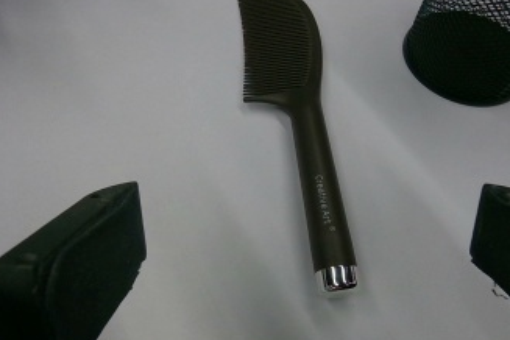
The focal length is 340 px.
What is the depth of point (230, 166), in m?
0.186
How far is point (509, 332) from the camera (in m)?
0.151
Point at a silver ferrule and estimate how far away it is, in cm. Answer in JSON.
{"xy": [336, 278], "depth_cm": 13.8}
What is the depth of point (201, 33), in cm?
23.5
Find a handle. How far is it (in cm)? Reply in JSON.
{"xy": [332, 255], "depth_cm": 14.3}
